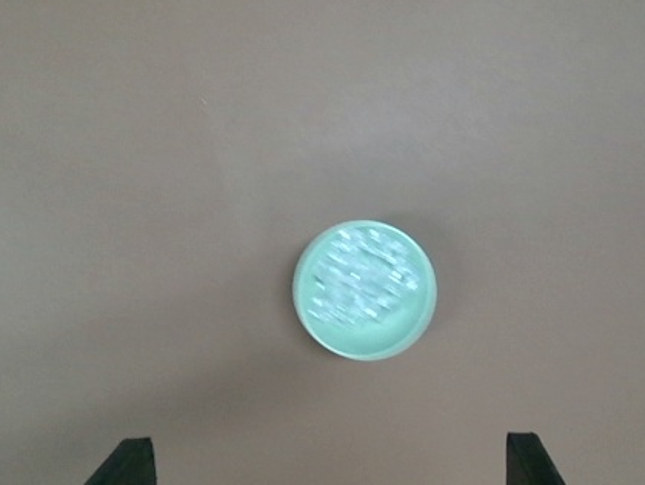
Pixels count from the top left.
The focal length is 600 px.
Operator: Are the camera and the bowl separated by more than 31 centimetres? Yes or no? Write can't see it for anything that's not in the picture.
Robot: Yes
